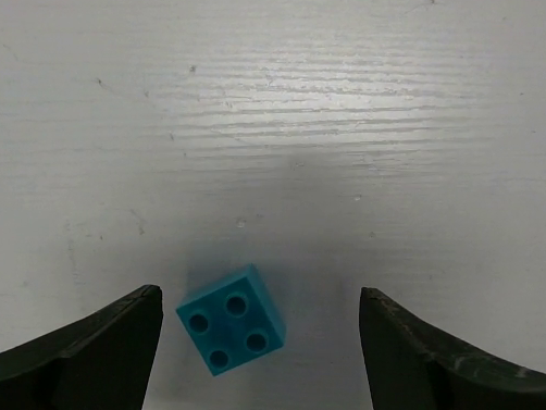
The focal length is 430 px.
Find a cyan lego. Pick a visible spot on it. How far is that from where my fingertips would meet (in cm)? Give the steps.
Where the fingertips would meet: at (258, 297), depth ≈ 14.9 cm
Cyan lego: at (232, 320), depth ≈ 15.9 cm
Ahead = object depth - fingertip depth = 15.9 - 14.9 = 1.0 cm
Right of the fingertips ≈ -1.0 cm
Down from the fingertips ≈ 1.0 cm
Straight-line distance = √(ahead² + right² + down²) = √(1.0² + (-1.0)² + 1.0²) = 1.7 cm
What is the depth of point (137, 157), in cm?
17.1
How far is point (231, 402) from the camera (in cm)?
19.0
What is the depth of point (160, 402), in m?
0.192
